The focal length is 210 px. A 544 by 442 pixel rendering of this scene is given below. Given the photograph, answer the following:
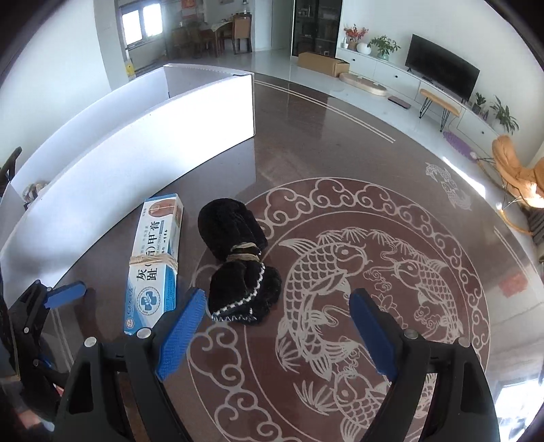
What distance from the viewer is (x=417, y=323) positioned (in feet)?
0.498

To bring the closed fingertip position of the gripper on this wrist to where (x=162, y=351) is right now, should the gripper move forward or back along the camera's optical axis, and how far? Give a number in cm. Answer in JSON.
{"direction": "back", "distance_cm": 6.7}

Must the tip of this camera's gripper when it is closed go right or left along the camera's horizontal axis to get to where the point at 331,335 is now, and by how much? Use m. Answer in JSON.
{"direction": "right", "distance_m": 0.044}

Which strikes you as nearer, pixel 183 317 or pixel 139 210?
pixel 183 317

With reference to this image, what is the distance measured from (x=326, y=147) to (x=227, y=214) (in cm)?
19.6

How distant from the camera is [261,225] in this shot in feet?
0.671

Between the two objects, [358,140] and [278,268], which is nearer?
[278,268]

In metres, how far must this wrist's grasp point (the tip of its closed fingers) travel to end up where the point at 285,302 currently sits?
0.042

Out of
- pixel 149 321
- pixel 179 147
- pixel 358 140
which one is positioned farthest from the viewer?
pixel 358 140

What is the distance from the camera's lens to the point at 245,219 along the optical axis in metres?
0.168

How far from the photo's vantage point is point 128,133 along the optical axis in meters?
0.146

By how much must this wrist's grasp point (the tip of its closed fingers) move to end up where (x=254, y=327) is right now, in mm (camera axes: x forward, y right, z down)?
(25, -18, 38)

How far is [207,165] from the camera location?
0.826 ft

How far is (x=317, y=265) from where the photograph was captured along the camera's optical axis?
18.3cm

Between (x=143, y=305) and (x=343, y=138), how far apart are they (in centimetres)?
33.6

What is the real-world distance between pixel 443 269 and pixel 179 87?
1.733 ft

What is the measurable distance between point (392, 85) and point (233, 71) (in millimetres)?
2615

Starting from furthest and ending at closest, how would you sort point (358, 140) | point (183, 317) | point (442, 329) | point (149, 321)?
point (358, 140) → point (442, 329) → point (149, 321) → point (183, 317)

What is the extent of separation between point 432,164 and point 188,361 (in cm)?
44.8

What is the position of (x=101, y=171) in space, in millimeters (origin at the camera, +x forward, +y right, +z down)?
(144, -169, -60)

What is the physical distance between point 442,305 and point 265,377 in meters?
0.189

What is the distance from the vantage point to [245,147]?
272 mm

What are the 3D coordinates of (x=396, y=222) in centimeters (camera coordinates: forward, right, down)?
(21.1, 13.8, -1.2)

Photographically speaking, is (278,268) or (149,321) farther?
(278,268)

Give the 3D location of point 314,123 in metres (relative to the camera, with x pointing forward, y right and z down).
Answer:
(0.318, 0.066, -0.187)

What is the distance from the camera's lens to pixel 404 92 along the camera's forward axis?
1683 millimetres

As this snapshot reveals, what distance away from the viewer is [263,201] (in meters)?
0.221
